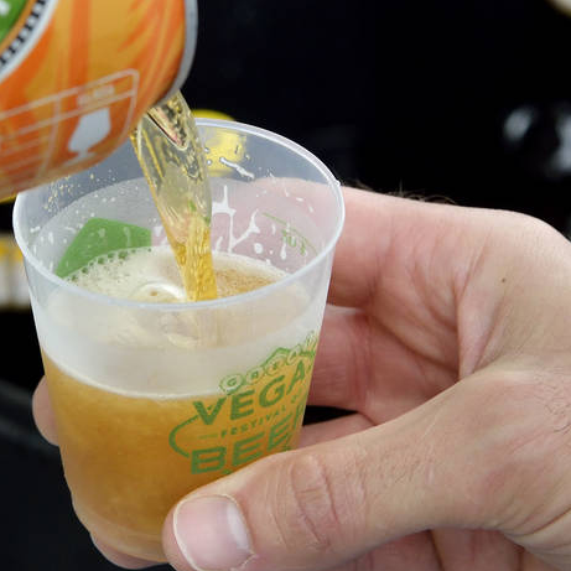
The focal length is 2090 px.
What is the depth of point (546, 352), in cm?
48.6
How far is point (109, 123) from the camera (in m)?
0.440
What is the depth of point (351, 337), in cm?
58.5
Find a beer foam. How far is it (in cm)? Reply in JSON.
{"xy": [166, 275], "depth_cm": 51.5}
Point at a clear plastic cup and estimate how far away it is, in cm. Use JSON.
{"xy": [176, 354], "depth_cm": 46.1}
